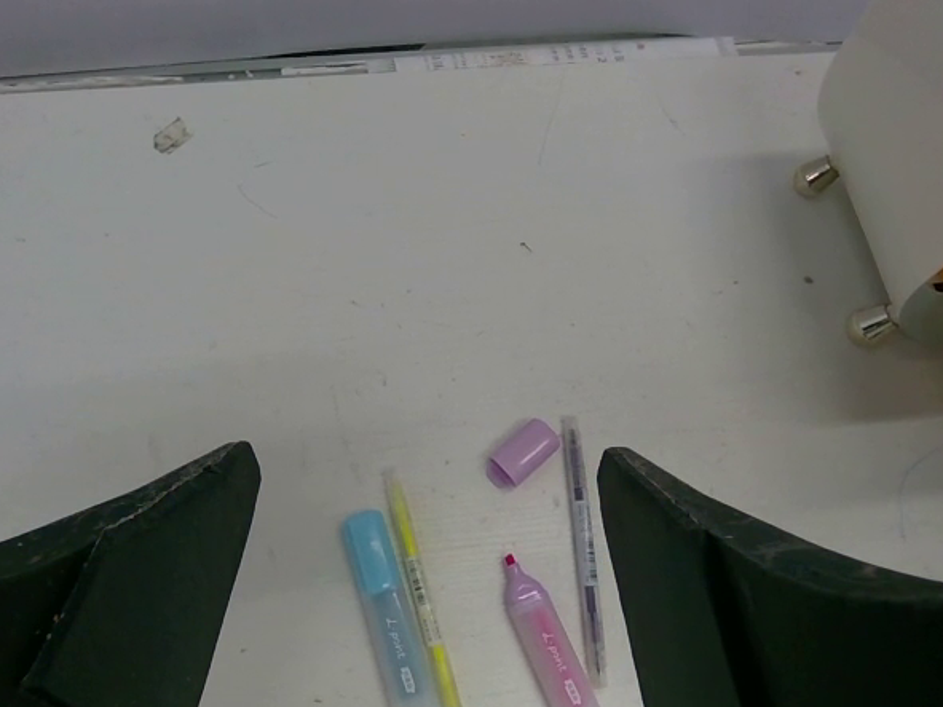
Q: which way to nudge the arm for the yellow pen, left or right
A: Left.
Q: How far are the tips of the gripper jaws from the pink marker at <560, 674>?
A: About 23.1 centimeters.
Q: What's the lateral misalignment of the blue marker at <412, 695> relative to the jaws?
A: Left: 1.3 centimeters.
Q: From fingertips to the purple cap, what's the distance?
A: About 22.6 centimeters.
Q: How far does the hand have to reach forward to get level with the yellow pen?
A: About 9.9 centimeters.
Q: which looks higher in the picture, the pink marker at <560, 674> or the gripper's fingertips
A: The gripper's fingertips.
